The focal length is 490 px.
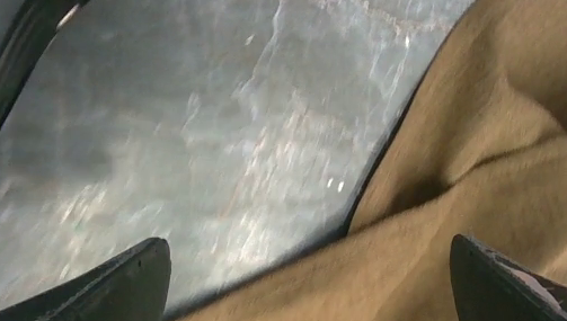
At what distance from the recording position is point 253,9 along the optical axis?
0.576 feet

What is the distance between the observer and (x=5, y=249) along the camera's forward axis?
16.1 centimetres

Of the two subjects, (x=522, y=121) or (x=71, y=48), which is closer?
(x=71, y=48)

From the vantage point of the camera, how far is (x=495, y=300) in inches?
4.18

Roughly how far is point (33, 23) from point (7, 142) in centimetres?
3.6

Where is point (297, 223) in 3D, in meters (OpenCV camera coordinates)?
(0.007, 0.029, 0.224)

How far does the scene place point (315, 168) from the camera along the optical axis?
0.712 feet

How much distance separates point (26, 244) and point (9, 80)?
5.5 centimetres

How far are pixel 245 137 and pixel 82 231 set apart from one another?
68 millimetres

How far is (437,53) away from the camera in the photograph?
0.756ft

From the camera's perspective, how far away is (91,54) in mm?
154

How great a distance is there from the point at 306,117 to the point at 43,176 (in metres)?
0.100

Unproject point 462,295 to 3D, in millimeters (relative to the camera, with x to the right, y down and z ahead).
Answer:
(50, 37, 130)

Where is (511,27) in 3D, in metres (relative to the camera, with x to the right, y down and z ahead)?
(0.113, -0.066, 0.236)

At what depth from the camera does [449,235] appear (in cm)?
24.9

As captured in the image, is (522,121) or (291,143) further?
(522,121)

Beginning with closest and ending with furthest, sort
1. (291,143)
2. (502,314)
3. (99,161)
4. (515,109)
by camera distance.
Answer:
(502,314) → (99,161) → (291,143) → (515,109)

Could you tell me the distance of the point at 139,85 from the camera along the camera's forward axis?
165 millimetres

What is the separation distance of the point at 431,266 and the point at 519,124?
8.5 cm

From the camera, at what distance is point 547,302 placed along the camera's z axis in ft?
0.287

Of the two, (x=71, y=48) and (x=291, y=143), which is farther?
(x=291, y=143)

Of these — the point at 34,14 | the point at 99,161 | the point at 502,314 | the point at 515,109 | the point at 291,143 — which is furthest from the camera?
the point at 515,109

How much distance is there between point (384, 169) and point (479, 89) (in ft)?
0.194
